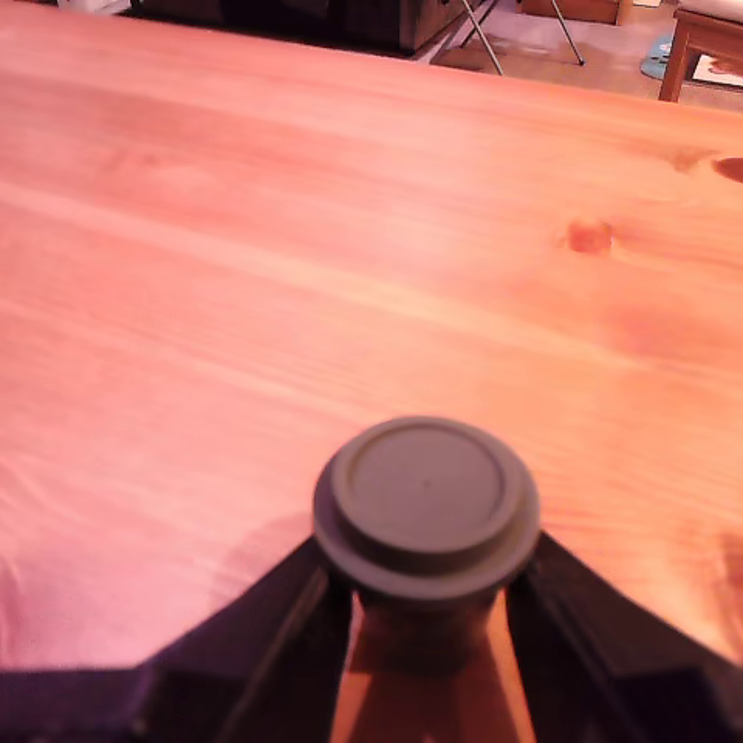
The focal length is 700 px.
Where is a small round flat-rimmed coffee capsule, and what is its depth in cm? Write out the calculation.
Location: (427, 506)
Opposite edges: (318, 481), (536, 540)
Apparent span = √((536 − 318)² + (540 − 481)²) = 226 px
True span ≈ 3.6 cm
Distance from the camera = focal length × true span ÷ apparent span = 700 × 3.6 ÷ 226 = 11.2 cm
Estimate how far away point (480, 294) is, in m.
0.21
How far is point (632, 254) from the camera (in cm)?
23.0
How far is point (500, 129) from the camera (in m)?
0.30
